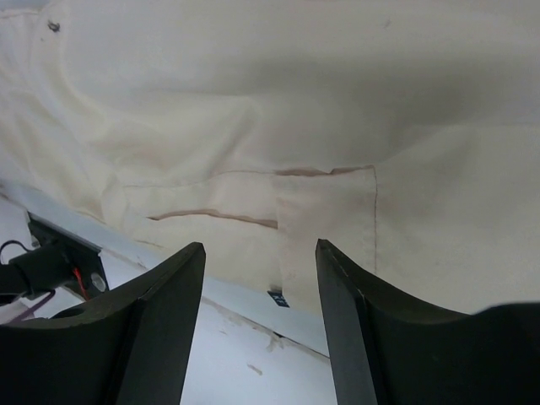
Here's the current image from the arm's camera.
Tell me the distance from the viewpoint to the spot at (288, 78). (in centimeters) around 18.9cm
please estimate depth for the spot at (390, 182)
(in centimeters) around 18.1cm
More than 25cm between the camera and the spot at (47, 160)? yes
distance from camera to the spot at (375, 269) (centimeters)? around 20.4cm
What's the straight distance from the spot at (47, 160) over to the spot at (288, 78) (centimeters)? around 35.0cm
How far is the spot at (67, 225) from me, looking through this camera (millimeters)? around 442mm
